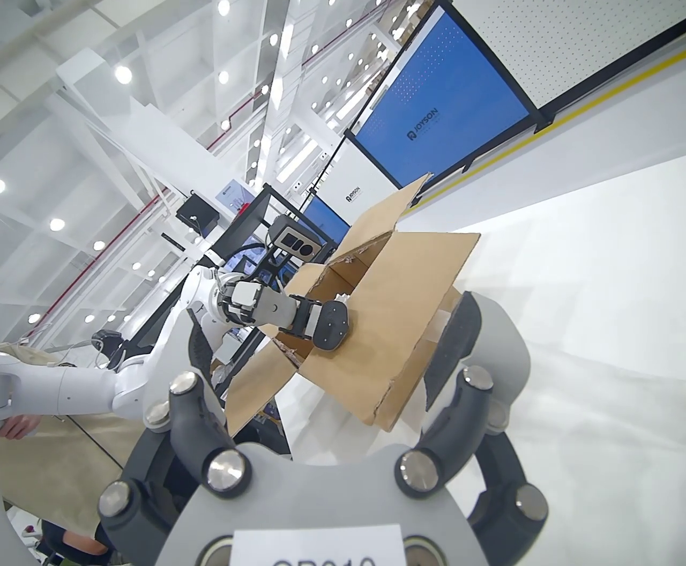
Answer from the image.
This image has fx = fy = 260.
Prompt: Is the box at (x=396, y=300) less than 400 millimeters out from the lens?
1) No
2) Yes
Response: 2

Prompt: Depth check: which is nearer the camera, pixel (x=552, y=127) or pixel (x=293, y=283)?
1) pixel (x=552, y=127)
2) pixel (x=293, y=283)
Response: 2

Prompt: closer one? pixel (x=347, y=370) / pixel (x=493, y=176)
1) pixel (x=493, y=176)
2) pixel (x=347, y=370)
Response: 2

